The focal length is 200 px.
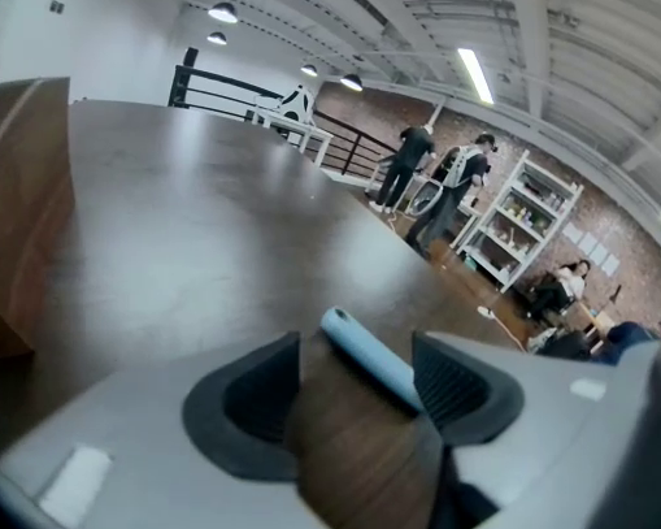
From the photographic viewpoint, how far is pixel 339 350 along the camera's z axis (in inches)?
5.12

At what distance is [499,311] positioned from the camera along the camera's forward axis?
1943mm

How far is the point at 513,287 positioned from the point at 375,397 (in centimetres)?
403.0

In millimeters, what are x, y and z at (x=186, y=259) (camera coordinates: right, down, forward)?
(-109, -2, 134)

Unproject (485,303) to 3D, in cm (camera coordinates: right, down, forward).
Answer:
(186.3, 53.2, 196.0)

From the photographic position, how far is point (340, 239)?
9.55 inches

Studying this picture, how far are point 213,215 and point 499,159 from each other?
4.27 m

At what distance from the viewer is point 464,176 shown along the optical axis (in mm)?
1567

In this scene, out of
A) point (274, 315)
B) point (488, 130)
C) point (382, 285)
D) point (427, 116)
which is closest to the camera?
point (274, 315)

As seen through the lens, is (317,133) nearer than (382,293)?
No

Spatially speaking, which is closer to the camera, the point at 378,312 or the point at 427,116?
the point at 378,312

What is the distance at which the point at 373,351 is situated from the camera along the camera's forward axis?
4.56 inches

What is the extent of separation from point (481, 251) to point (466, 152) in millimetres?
2197

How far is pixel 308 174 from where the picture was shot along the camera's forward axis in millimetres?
405

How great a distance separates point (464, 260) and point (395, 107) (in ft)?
12.80

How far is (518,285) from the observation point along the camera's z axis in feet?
8.24

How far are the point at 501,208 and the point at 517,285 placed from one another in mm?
1440

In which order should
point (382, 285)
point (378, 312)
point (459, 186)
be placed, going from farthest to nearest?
point (459, 186), point (382, 285), point (378, 312)

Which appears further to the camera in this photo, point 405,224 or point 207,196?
point 405,224

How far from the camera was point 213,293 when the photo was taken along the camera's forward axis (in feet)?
0.41

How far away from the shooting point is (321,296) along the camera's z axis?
162 millimetres

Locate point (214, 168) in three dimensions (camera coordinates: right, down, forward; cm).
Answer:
(-17.8, -13.9, 25.7)

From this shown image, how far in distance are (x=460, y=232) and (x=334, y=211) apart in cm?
378.5
